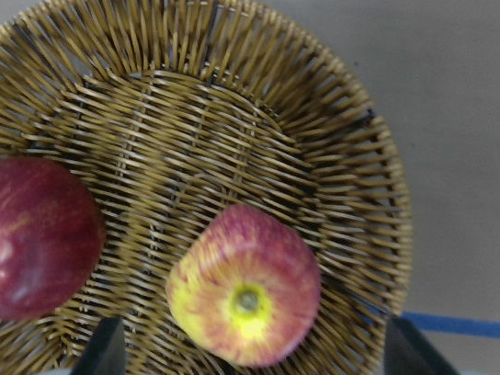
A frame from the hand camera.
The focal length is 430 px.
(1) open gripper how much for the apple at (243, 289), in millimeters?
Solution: 65 millimeters
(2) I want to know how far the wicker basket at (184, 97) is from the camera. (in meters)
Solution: 0.251 meters
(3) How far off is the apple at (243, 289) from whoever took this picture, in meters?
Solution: 0.189 meters
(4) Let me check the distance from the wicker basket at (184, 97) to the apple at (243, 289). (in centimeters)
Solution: 11.9 centimeters
